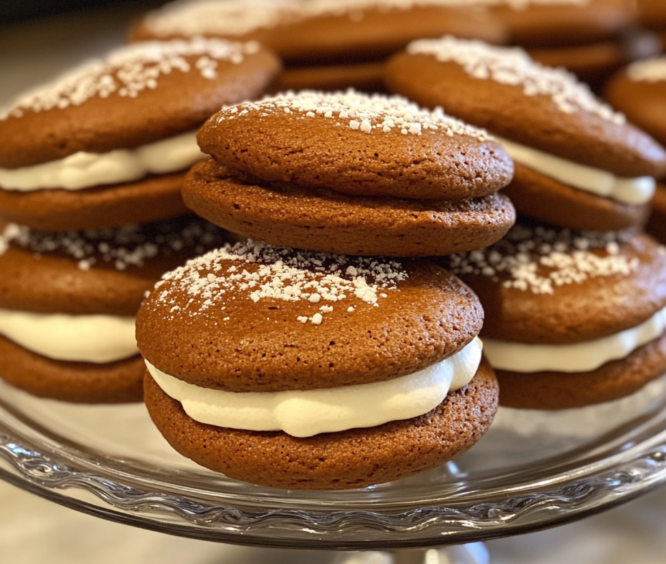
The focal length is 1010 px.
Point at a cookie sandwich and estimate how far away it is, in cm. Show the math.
Pixel: (315, 366)
Opposite edges: (139, 347), (496, 385)
Apparent size = sqrt((496 - 139)^2 + (385 - 347)^2) = 359 px
Actual size: about 7.8 cm
Distance from the camera = focal length * actual size / apparent size = 1010 * 7.8 / 359 = 21.9 cm
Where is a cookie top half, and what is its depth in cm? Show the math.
Pixel: (302, 319)
Opposite edges: (136, 324), (480, 313)
Apparent size = sqrt((480 - 136)^2 + (324 - 313)^2) = 344 px
Actual size: about 7.5 cm
Distance from the camera = focal length * actual size / apparent size = 1010 * 7.5 / 344 = 22.0 cm
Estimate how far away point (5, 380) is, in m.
0.282
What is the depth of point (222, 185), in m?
0.231
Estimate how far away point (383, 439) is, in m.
0.218
